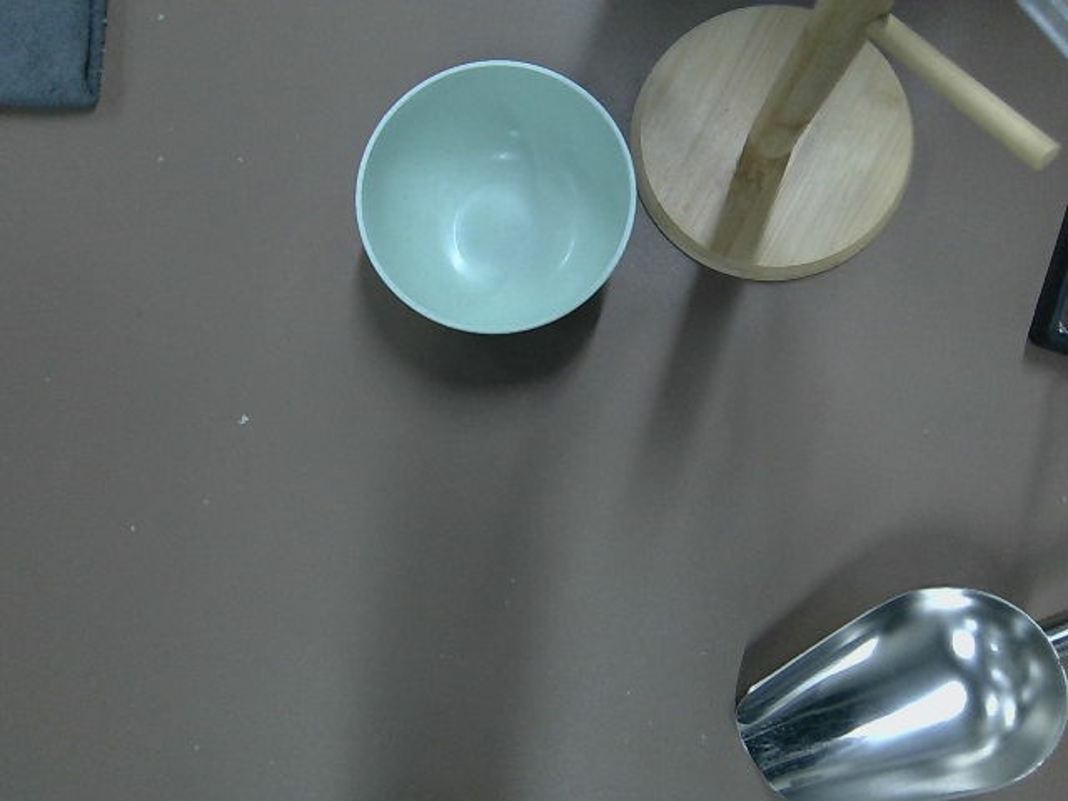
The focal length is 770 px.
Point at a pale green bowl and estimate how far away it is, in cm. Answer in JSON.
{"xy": [496, 196], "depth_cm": 41.7}
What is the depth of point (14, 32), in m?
0.438
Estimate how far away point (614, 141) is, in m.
0.371
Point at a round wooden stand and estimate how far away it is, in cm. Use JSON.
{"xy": [776, 144], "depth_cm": 39.1}
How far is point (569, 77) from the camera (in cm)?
43.2
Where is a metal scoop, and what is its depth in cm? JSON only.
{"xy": [911, 701], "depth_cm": 37.8}
